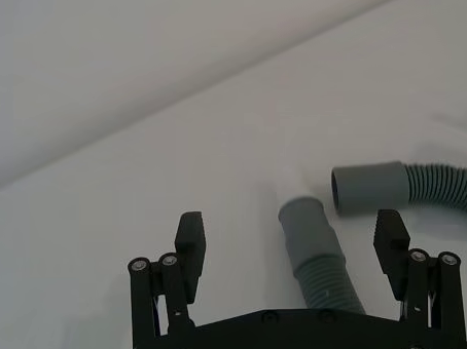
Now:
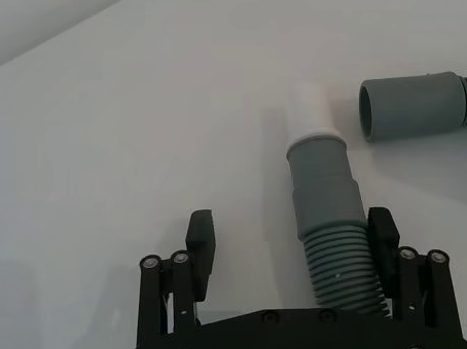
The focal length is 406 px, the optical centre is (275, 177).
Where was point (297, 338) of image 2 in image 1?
on the gripper
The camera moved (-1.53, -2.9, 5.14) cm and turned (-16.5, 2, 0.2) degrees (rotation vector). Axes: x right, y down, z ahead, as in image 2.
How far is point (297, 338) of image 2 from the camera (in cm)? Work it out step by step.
In image 1: it moves with the camera, so can't triangulate
Depth by eye: about 10.3 cm
